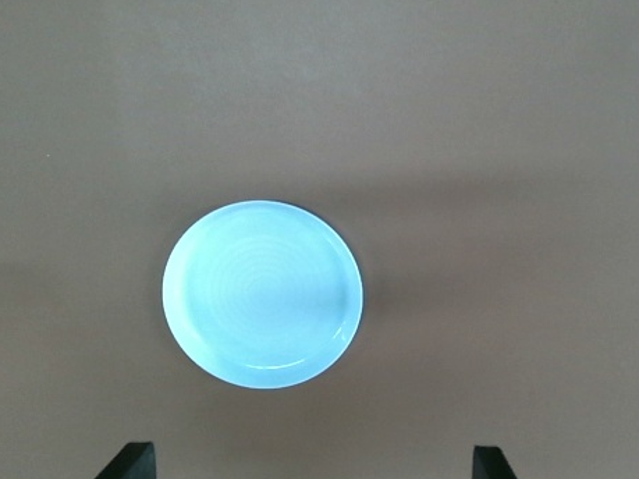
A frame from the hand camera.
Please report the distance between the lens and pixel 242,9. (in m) 0.46 meters
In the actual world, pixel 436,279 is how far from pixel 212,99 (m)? 0.26 meters
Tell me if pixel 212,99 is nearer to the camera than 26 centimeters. No
